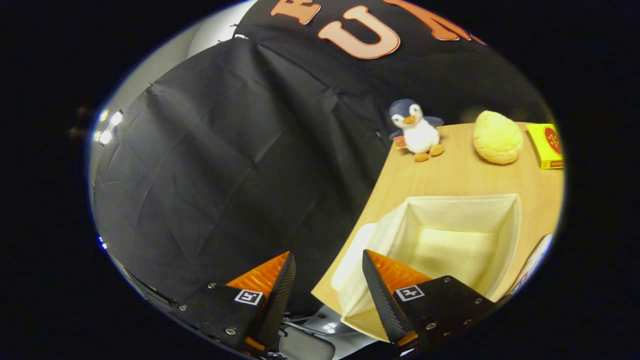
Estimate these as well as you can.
Which has more distance from the camera: the cream fabric storage box at pixel (450,235) or the plush blue-and-white penguin at pixel (415,131)?
the plush blue-and-white penguin

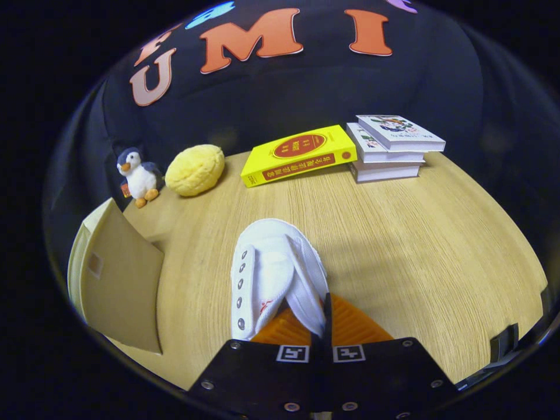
Which has more distance from the camera: the wooden table at pixel (437,244) or the yellow round cushion at pixel (195,169)?
the yellow round cushion

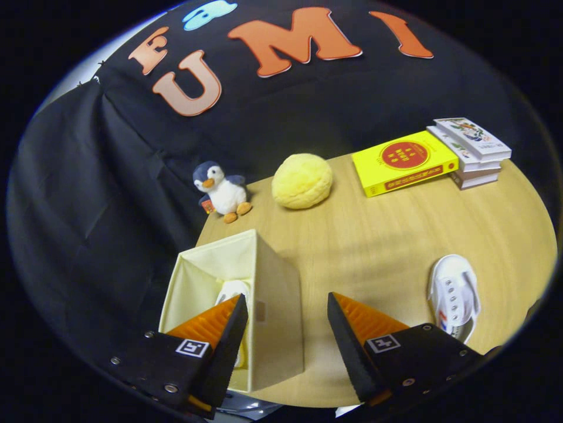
Which has more distance from the camera: the open storage box at pixel (271,293) or the table at pixel (370,235)?
the table

